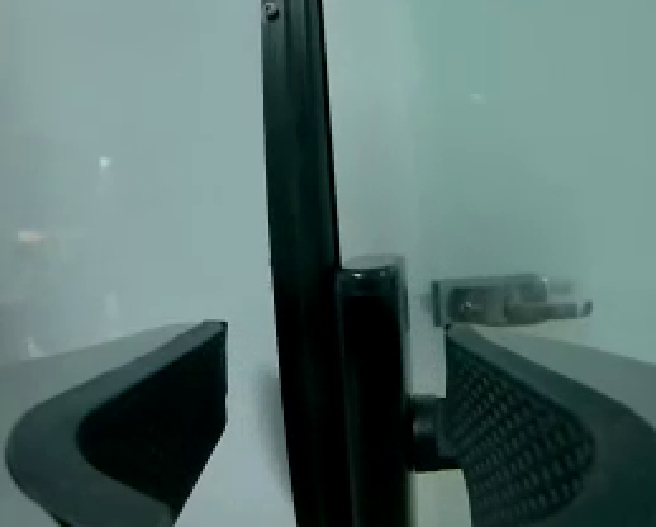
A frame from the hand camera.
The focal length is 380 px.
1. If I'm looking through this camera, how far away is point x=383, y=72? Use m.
0.568 metres
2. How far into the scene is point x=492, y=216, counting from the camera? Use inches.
21.2 inches
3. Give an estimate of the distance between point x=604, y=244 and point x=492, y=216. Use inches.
6.6 inches
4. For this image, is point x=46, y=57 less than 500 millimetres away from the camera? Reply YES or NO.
YES
